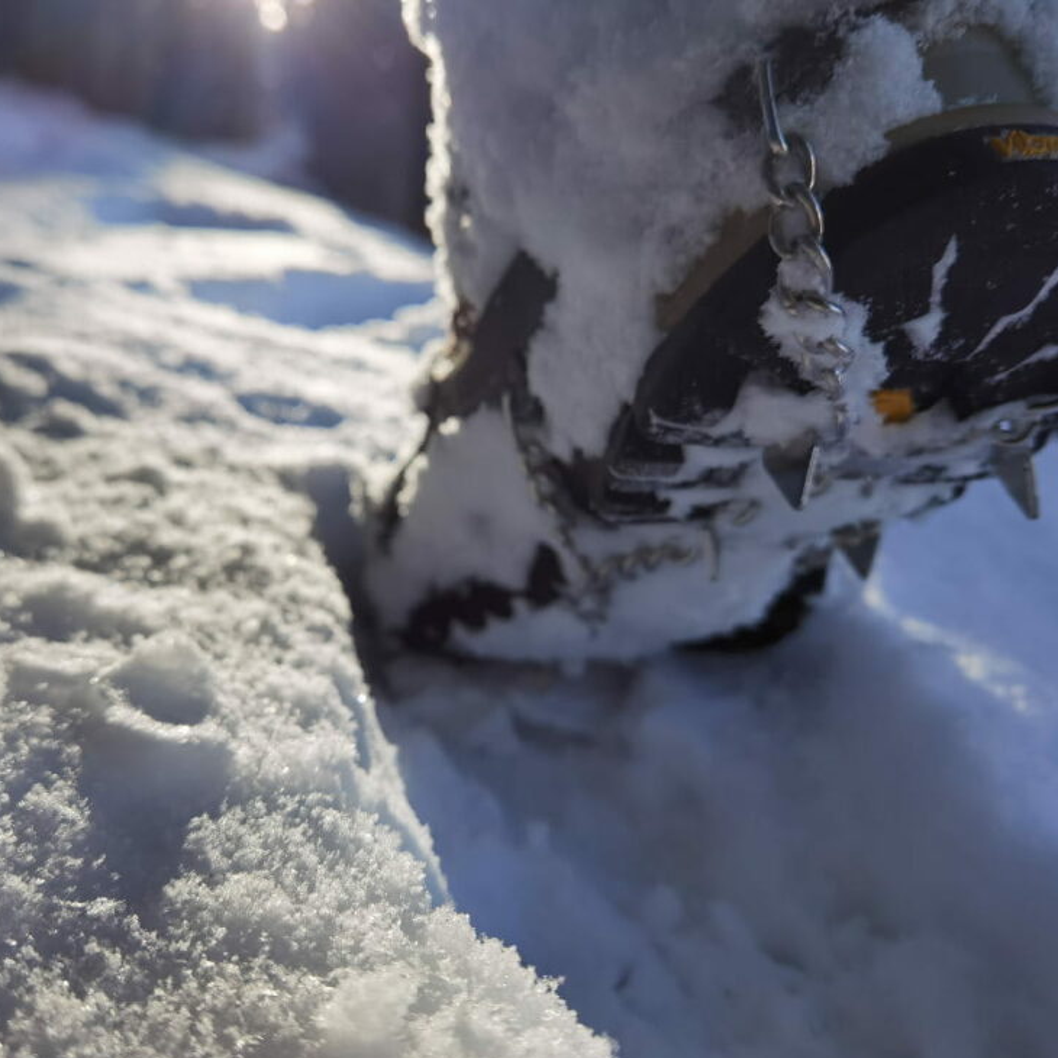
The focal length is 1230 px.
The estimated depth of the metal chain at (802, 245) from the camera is 8 inches.
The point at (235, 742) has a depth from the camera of 10 inches.
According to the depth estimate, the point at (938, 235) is 8 inches from the camera.
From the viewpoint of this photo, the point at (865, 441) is 9 inches away.
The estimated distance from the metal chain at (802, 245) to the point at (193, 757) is 6 inches.
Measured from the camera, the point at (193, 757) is 10 inches away.
